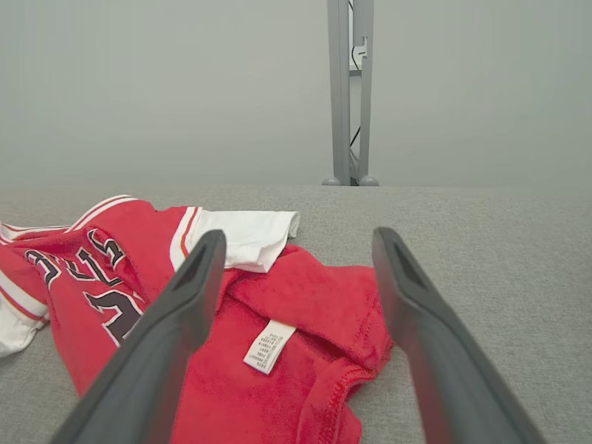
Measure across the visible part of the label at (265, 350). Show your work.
Real span ≈ 2.9 cm
Edge pixels: (255, 368), (282, 323)
Span in the image = √((282 - 255)² + (368 - 323)²) = 52 px
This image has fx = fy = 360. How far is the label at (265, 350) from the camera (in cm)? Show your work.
Distance from the camera = focal length · real span / span in the image = 360 · 2.9 / 52 = 20.1 cm
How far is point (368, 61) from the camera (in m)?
0.62
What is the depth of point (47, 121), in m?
0.76
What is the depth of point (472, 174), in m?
0.69
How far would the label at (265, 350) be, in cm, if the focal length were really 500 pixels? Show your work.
Distance from the camera = focal length · real span / span in the image = 500 · 2.9 / 52 = 27.9 cm
